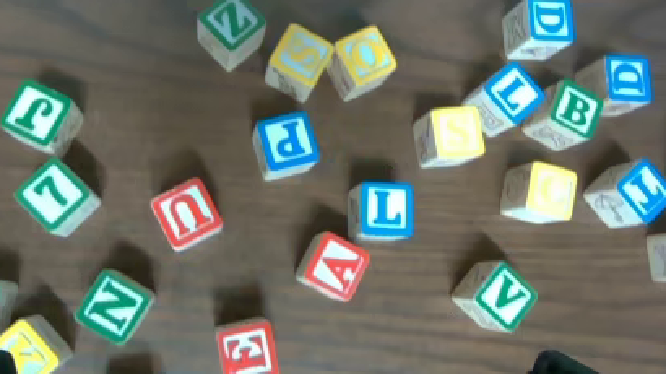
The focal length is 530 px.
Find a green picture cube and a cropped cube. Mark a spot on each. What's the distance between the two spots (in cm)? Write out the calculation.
Green picture cube: at (119, 301), depth: about 27.4 cm
Cropped cube: at (43, 119), depth: about 28.4 cm
Offset across the image: about 10.6 cm
Depth offset = 28.4 - 27.4 = 1.0 cm
Straight-line distance = sqrt(offset across the image^2 + depth offset^2) = sqrt(10.6^2 + 1.0^2) = 10.6 cm
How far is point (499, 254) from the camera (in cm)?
33.6
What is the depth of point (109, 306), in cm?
27.3
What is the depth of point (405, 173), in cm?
33.6
